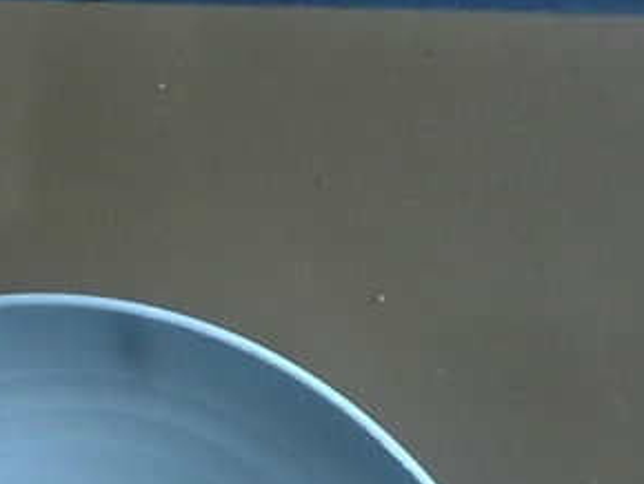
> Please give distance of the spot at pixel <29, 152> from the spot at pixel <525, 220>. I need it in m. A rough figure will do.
0.13 m
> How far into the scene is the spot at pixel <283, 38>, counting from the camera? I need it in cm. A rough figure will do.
25 cm
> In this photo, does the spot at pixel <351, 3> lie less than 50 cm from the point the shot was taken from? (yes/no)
yes
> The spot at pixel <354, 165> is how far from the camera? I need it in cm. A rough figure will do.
26 cm
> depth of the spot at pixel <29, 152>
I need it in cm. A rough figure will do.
26 cm
